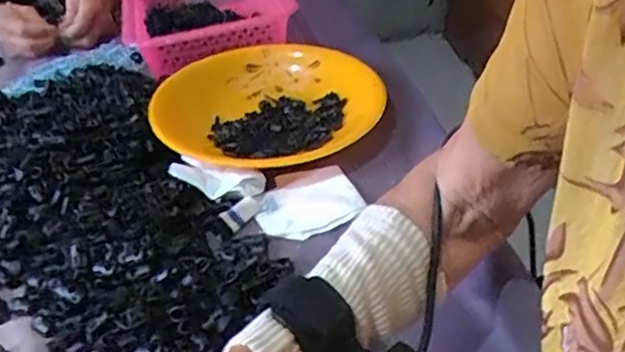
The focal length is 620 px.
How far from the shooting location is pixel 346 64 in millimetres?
736

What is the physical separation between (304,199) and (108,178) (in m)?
0.19

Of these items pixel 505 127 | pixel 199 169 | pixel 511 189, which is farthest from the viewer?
pixel 199 169

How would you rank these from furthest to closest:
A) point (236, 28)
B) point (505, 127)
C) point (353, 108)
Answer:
point (236, 28)
point (353, 108)
point (505, 127)

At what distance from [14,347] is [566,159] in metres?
0.41

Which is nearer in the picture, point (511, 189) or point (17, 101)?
point (511, 189)

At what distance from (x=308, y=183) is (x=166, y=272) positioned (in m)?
0.17

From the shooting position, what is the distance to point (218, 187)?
1.870 ft

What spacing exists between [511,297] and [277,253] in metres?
0.19

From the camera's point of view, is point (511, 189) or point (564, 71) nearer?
point (564, 71)

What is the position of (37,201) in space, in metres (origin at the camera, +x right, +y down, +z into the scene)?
(-0.250, 0.023, 0.561)

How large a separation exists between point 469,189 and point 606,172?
99 mm

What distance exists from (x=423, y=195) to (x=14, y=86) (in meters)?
0.66

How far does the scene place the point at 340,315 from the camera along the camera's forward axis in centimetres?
32.6

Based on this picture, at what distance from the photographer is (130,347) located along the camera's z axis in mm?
438

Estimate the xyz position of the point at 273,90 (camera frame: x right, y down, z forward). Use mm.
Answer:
(-46, -103, 740)

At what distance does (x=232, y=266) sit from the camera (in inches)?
19.17

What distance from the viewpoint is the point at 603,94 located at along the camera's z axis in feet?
0.82

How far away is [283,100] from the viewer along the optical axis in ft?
2.35

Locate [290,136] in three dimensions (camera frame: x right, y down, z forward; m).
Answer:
(-0.023, -0.042, 0.645)

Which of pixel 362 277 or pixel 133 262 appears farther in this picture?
pixel 133 262

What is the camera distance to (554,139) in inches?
11.99

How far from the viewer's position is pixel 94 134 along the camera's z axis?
2.039ft
